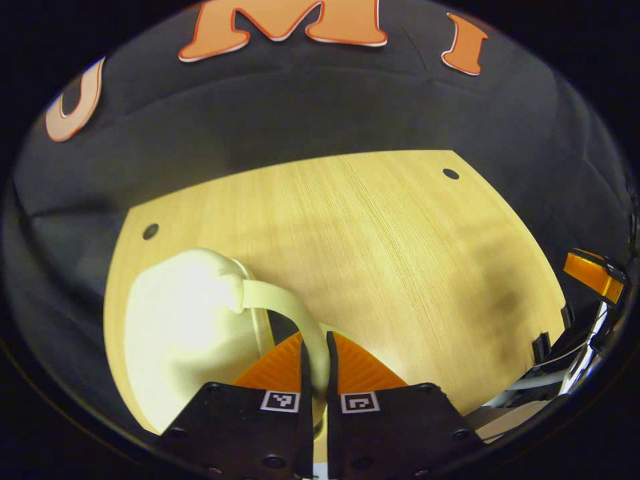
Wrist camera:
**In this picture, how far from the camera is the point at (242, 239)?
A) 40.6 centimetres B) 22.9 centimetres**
A

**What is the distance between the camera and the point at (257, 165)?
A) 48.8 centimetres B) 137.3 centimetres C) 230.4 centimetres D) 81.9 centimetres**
A

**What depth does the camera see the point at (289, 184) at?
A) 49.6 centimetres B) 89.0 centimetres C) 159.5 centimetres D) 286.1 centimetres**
A

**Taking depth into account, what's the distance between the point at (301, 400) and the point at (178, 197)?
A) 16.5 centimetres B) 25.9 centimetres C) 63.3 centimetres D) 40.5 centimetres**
C

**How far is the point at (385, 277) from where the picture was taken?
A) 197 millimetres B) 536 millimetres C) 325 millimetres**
C

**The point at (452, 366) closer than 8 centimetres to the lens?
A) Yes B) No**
B

